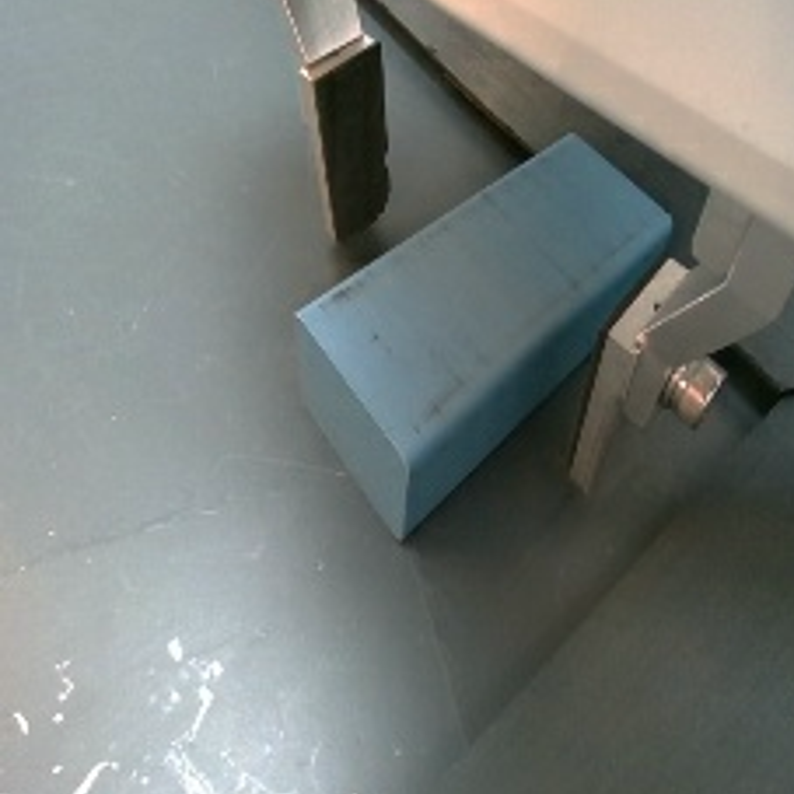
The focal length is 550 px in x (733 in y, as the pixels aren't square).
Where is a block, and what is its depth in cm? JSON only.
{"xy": [417, 365], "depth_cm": 11.9}
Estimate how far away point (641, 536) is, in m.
0.136
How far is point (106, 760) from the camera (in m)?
0.101
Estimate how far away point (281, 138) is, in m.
0.192
